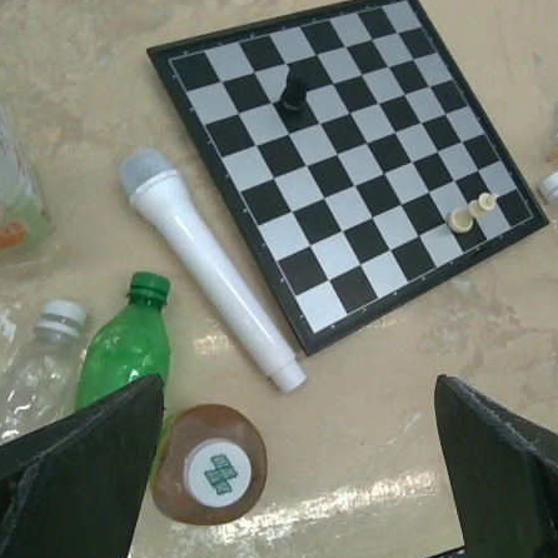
In the camera's view, which direction should the gripper travel to reach the bottle near x=129, y=350, right or left? left
If the white cap near x=218, y=471 were reflected across the gripper in the camera view, which side of the gripper would it end up on, right or left? right
In the image, which direction should the bottle near x=129, y=350 be nudged to increase its distance from the white cap near x=218, y=471, left or right? left
Under the rule 'ignore the white cap near x=218, y=471 unless it is the farther of it and the bottle near x=129, y=350 from the lens', is the white cap near x=218, y=471 ignored? yes
